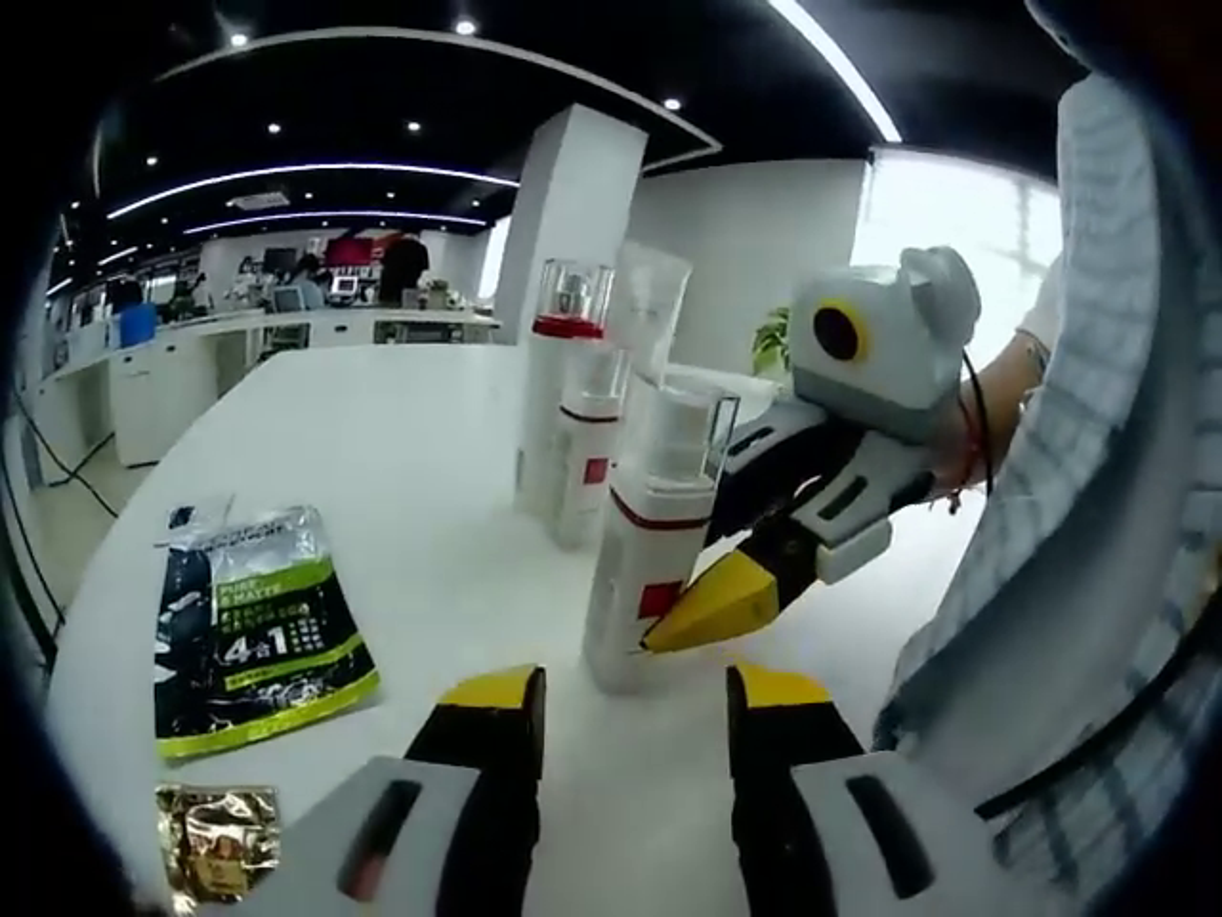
### For a two-finger grasp, how wide is the white bottle seen at (663, 478)? Tell me briefly.
A gripper closing on the white bottle seen at (663, 478) needs an opening of about 3.0cm.

### What distance separates the white bottle seen at (663, 478) from the camera? Tell me briefly.
The z-distance from the camera to the white bottle seen at (663, 478) is 11.2cm.

